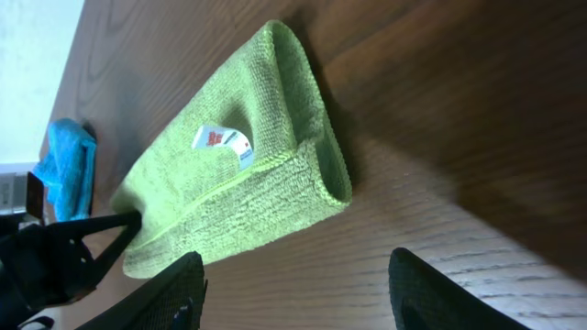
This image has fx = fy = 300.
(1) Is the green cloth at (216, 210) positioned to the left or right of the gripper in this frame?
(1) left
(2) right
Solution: (1)
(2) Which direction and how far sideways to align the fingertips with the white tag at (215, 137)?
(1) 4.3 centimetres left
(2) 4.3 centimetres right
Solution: (1)
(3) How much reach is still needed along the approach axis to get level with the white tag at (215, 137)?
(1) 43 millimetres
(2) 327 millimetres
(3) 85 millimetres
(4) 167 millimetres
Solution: (3)
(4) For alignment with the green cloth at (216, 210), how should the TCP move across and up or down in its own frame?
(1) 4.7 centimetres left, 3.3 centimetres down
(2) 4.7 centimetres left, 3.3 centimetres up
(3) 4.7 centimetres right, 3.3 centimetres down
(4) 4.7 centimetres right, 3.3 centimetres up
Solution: (1)
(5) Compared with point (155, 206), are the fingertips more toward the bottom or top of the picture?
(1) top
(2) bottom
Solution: (2)
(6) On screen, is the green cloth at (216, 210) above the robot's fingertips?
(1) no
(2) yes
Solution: (2)
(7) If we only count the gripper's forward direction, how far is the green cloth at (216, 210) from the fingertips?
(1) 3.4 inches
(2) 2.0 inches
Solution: (1)
